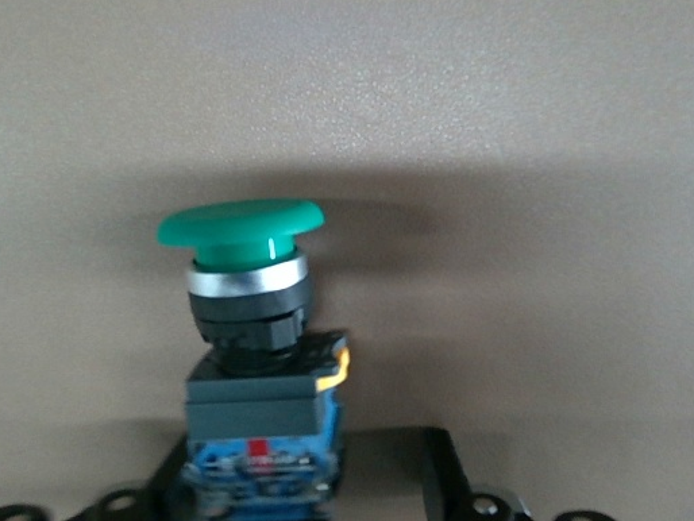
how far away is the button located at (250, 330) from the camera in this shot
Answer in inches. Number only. 4.8
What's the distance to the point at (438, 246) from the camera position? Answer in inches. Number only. 5.5
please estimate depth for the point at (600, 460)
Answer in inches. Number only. 5.8
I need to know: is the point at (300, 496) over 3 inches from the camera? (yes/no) Yes.
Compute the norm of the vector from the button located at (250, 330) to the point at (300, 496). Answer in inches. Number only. 1.6
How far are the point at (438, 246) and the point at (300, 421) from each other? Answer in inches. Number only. 2.3
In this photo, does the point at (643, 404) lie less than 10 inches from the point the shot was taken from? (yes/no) Yes.
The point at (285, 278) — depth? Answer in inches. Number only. 4.8
